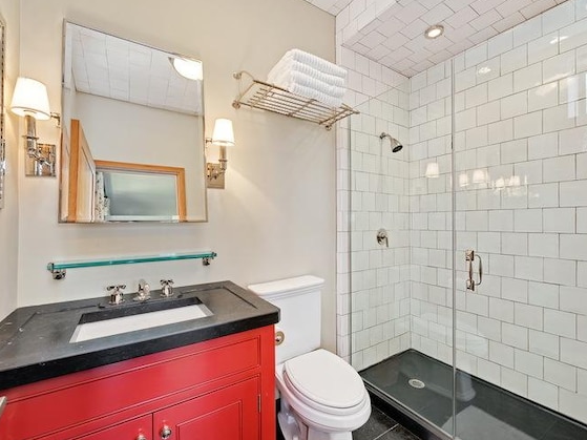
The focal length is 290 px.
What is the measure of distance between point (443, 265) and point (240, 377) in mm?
1871

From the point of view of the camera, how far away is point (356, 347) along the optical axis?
7.24 ft

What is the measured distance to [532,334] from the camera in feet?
6.07

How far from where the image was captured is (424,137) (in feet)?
8.12

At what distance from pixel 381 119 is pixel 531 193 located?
1.19 m

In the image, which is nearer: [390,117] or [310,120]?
[310,120]

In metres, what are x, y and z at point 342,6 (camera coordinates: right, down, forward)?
(0.35, -1.51, 2.05)

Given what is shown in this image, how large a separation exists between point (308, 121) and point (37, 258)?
63.8 inches

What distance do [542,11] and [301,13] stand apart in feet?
5.00

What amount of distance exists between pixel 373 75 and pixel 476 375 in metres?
2.41

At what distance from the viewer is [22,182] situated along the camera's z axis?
4.01 ft

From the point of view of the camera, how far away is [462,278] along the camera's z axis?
7.19 feet

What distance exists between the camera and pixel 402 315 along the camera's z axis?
97.5 inches

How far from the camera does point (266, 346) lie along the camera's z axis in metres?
1.19

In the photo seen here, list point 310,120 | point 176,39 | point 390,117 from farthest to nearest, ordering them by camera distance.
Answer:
point 390,117, point 310,120, point 176,39

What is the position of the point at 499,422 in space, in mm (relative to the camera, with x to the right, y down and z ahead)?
(1235, 1214, 1705)

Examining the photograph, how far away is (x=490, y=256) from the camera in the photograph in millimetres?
2071

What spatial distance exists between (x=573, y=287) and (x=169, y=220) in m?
2.35

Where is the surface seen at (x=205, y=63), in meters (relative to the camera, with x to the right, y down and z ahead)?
(-0.48, -0.86, 1.62)

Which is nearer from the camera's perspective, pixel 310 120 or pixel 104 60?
pixel 104 60

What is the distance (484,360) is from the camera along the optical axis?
2.05 m

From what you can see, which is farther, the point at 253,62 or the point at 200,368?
the point at 253,62

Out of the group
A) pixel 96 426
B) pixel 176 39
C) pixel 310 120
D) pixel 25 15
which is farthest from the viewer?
pixel 310 120
